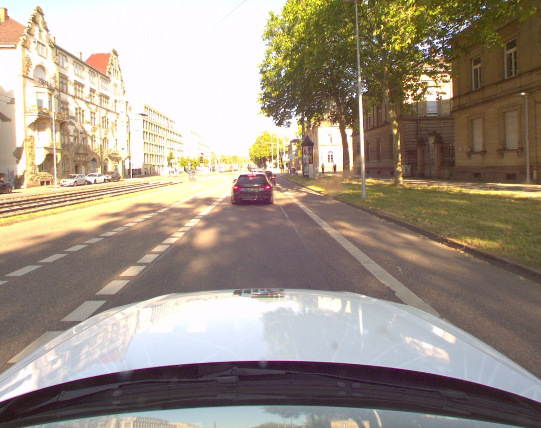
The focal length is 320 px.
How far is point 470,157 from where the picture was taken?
67.7 ft

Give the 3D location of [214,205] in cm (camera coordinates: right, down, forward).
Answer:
(-251, -42, 1388)

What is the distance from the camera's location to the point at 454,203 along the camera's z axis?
1047cm

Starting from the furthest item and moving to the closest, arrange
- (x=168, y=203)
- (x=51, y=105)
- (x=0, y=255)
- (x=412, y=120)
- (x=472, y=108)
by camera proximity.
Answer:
(x=51, y=105) > (x=412, y=120) > (x=472, y=108) > (x=168, y=203) > (x=0, y=255)

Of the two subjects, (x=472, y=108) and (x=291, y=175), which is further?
(x=291, y=175)

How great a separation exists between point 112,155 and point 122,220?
53.3 m

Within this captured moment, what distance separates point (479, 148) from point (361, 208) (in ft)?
43.9

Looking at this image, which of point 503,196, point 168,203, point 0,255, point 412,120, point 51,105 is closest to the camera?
point 0,255

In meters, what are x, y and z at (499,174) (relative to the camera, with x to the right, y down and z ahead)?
(12.96, -2.26, 18.48)

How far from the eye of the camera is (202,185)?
30.0 m

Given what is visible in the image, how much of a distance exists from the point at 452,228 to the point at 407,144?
24.7 metres

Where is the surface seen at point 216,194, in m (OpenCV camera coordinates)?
(-3.43, -1.25, 19.39)

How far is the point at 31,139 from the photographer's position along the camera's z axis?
113 feet

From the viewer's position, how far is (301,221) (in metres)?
9.27

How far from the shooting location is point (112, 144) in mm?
55456

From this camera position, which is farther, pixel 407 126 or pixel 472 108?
pixel 407 126

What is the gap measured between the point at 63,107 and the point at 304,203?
4273 cm

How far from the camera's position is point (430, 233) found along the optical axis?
23.4 ft

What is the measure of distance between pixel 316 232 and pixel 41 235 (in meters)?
6.60

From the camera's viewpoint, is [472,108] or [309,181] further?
[309,181]

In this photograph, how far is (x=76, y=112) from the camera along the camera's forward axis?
44.0 meters

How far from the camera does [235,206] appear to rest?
43.3 ft

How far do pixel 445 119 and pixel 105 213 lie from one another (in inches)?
1162
